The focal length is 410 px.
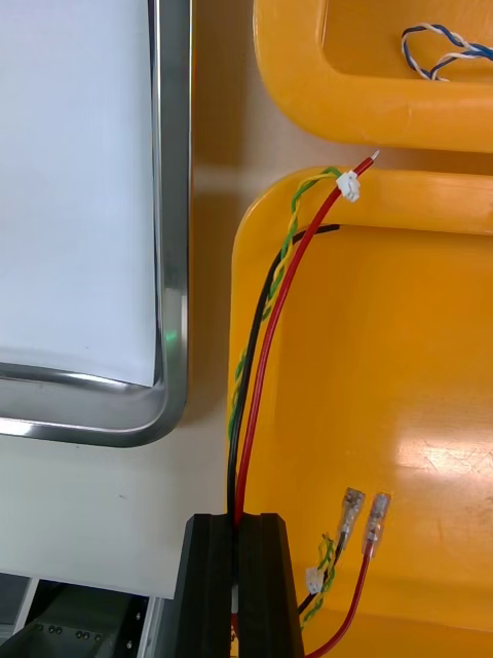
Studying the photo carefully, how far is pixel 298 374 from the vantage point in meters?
0.21

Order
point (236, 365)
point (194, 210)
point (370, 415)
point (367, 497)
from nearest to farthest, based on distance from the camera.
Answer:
1. point (236, 365)
2. point (194, 210)
3. point (370, 415)
4. point (367, 497)

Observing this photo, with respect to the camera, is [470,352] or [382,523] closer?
[470,352]

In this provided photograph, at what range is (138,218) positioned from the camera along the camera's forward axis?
0.18 meters

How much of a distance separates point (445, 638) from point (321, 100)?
327 millimetres

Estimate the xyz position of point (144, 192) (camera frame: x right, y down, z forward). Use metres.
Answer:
(-0.041, -0.059, 0.177)

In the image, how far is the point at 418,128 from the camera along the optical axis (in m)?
0.10

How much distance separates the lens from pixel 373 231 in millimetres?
176

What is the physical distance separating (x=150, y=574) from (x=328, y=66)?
1.041 ft

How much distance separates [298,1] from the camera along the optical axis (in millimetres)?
93

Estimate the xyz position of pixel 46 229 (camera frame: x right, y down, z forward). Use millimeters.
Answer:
(-89, -46, 189)

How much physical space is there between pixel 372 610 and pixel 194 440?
175 mm

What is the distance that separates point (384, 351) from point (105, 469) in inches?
7.11

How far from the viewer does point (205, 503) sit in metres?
0.25

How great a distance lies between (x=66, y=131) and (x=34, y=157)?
20 millimetres

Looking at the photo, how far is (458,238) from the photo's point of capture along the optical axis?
173mm

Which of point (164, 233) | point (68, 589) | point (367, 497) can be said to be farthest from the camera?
point (68, 589)

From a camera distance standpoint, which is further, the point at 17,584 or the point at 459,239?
the point at 17,584

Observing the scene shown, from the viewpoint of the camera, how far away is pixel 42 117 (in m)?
0.17

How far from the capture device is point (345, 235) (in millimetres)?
178

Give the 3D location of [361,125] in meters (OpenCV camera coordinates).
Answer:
(0.031, -0.051, 0.102)

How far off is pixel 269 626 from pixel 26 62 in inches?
8.05

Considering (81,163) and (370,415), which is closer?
(81,163)
